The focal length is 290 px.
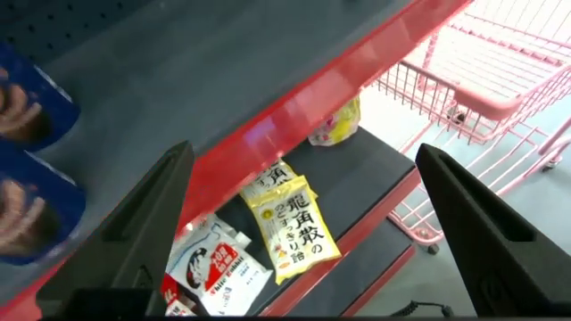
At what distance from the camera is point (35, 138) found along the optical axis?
0.845 feet

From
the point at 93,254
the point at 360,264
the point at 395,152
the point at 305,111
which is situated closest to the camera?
the point at 93,254

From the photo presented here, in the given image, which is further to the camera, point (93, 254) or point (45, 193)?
point (45, 193)

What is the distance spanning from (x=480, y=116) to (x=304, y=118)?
346 mm

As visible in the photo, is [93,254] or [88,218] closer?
[93,254]

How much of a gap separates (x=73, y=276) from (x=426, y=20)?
331 mm

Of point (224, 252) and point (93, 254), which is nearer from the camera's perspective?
point (93, 254)

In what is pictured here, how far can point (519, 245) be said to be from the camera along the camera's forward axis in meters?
0.077

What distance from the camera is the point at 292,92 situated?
0.239 meters

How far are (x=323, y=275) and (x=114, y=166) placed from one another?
469mm

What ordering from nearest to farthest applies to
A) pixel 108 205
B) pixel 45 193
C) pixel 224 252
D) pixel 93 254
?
pixel 93 254
pixel 45 193
pixel 108 205
pixel 224 252

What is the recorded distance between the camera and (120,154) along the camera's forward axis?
0.239 m

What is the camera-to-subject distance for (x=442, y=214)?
108 millimetres

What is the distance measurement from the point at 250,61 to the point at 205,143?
9.4 cm

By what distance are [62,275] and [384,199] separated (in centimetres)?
60.4

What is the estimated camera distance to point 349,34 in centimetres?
25.2

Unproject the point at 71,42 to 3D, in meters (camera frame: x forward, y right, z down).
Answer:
(0.375, -0.272, -0.158)

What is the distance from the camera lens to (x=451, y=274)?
3.157ft

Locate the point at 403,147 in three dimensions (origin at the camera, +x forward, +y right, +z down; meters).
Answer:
(1.161, 0.469, -0.070)

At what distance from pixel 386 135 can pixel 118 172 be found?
3.834ft

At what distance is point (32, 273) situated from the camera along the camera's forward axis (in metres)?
0.195

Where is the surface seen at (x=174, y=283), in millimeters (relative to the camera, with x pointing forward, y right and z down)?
(564, -212, 226)

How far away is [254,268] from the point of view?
562 millimetres
